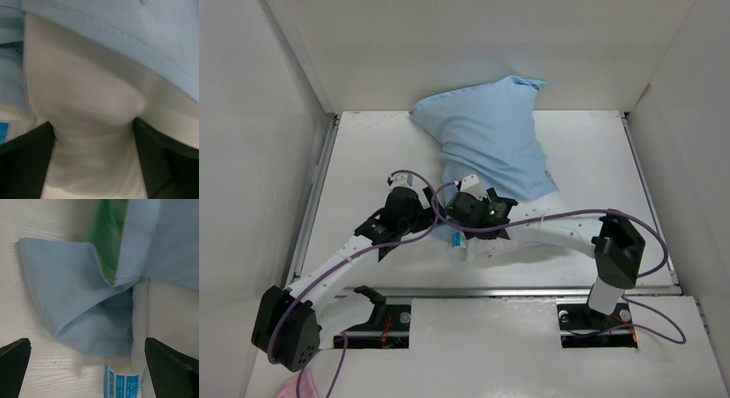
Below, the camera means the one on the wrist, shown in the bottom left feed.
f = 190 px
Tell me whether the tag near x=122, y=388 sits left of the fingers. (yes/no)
no
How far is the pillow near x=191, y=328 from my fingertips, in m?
About 0.109 m.
